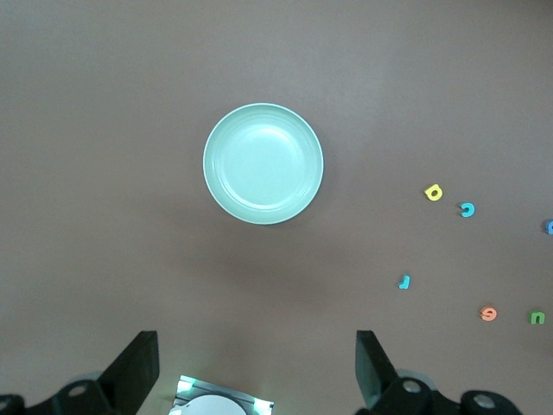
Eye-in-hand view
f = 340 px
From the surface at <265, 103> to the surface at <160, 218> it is 27.6 cm.
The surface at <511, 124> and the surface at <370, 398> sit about 58.3 cm from each other.
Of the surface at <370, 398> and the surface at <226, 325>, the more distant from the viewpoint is the surface at <226, 325>.
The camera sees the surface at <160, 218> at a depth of 60.1 cm.
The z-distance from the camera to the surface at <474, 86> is 53.4 cm.
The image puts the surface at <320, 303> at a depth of 62.3 cm.
